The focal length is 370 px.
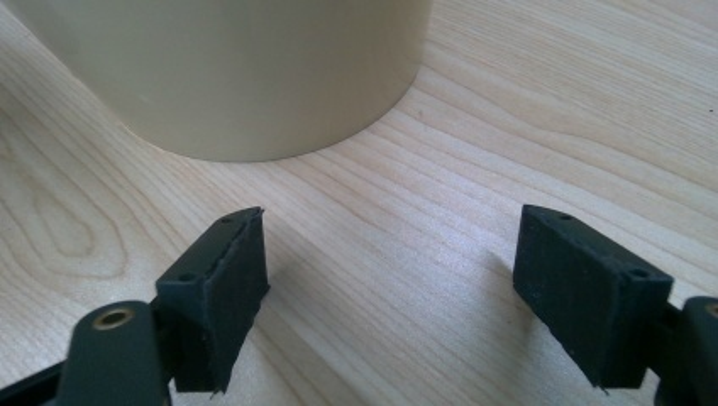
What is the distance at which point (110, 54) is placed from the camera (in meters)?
0.086

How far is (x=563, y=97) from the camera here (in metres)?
0.139

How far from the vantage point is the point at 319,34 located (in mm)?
89

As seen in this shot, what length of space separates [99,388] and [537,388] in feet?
0.301

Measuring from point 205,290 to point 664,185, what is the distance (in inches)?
5.51

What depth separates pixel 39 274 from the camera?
0.106m

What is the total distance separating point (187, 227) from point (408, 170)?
0.073 metres

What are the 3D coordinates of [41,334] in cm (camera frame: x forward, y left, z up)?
(9.8, 8.5, -3.5)

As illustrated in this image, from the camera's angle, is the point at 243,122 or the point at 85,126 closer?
the point at 243,122

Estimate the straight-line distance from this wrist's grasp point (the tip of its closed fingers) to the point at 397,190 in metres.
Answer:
0.013

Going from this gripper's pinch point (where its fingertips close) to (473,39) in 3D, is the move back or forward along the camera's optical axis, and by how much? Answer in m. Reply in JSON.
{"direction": "forward", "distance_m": 0.044}

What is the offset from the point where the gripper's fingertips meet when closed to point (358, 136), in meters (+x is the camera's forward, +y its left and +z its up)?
(0.018, 0.009, 0.030)

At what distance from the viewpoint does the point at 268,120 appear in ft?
0.353

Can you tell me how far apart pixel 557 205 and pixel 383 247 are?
0.188 ft

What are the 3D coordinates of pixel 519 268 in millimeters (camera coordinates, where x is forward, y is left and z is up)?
(93, -41, -17)

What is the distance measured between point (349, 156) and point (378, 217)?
25mm

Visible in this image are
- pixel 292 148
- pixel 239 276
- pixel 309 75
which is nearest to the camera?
pixel 239 276

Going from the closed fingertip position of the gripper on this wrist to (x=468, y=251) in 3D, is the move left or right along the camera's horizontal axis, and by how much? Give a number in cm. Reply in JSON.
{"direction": "right", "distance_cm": 2.4}

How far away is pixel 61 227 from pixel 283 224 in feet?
0.227

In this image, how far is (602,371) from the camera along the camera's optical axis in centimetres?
6.3

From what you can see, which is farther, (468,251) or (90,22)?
(468,251)

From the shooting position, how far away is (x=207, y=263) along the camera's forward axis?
6.4 centimetres

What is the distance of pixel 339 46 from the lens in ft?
0.313

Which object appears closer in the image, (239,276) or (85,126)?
(239,276)

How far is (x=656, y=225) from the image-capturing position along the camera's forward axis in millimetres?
112

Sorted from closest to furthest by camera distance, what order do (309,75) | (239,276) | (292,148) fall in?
(239,276) < (309,75) < (292,148)

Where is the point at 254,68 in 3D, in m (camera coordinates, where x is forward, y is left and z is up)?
(0.090, 0.025, 0.033)
